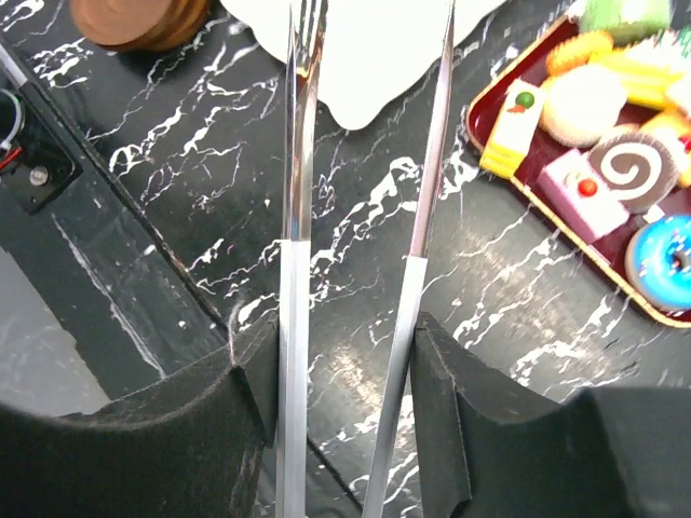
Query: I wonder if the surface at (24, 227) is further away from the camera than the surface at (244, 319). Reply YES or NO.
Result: YES.
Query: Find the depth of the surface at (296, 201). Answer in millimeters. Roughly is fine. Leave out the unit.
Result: 124
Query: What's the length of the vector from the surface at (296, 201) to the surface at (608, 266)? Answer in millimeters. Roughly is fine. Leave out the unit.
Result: 308
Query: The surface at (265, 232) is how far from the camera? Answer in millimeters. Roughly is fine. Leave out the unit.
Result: 421
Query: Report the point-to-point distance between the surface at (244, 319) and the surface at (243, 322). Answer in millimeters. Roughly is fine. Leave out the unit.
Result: 2
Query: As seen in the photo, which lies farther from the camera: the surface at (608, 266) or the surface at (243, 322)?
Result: surface at (243, 322)
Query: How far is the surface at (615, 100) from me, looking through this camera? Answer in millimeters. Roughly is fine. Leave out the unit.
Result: 330
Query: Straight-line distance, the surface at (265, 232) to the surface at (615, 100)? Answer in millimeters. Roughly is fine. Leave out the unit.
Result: 298
